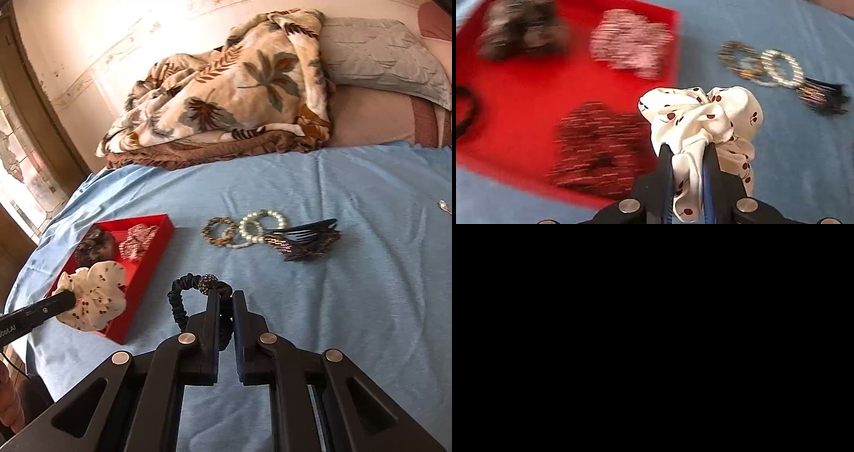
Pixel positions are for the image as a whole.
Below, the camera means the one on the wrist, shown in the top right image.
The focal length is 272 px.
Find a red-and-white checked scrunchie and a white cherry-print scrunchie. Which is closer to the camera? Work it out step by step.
Red-and-white checked scrunchie: pixel (631, 49), depth ≈ 26.8 cm
White cherry-print scrunchie: pixel (704, 117), depth ≈ 12.0 cm
Depths: 12.0 < 26.8
Answer: white cherry-print scrunchie
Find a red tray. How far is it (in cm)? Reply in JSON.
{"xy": [514, 148], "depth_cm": 19.2}
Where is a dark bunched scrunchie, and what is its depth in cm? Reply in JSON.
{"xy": [525, 24], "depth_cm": 22.4}
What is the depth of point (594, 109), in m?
0.212
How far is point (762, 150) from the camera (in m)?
0.285
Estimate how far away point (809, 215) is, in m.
0.246
